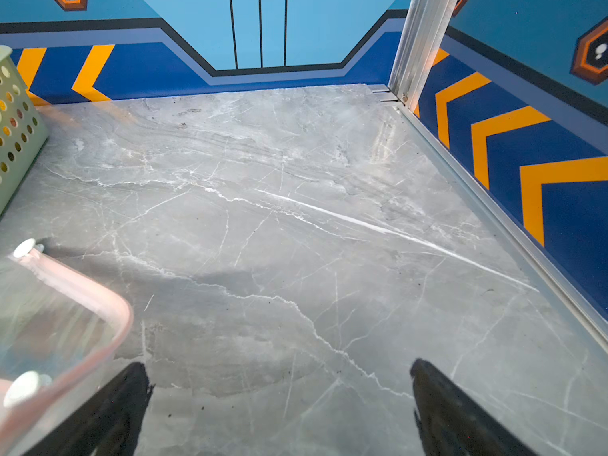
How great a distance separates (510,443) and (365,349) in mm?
111

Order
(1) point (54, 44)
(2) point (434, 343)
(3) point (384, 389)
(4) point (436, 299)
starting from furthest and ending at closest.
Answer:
(1) point (54, 44), (4) point (436, 299), (2) point (434, 343), (3) point (384, 389)

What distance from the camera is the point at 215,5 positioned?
330mm

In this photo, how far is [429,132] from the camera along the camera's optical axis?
41.9 centimetres

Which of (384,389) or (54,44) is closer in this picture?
(384,389)

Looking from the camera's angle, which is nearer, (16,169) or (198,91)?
(16,169)

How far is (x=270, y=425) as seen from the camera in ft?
0.468

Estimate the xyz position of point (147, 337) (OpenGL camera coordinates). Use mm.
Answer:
(-99, -64, -162)

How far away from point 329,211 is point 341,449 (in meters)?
0.158

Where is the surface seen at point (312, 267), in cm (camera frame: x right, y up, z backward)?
(0.5, -2.8, -20.7)

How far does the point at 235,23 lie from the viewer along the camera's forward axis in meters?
0.348

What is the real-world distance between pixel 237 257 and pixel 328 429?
0.118 meters

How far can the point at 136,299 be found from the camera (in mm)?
176

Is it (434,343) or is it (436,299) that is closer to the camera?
(434,343)

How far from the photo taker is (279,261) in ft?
0.681

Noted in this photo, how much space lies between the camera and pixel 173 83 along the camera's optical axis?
0.378 metres

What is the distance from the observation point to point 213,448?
0.133 m

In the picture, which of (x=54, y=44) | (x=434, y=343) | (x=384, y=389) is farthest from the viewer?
(x=54, y=44)

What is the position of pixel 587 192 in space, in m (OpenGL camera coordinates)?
(0.246, 0.029, -0.260)

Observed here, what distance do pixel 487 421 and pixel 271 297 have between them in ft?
0.445

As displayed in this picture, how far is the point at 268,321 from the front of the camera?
0.582 feet

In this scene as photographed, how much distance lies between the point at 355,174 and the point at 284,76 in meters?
0.229

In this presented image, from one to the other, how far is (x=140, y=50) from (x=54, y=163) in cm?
18.7
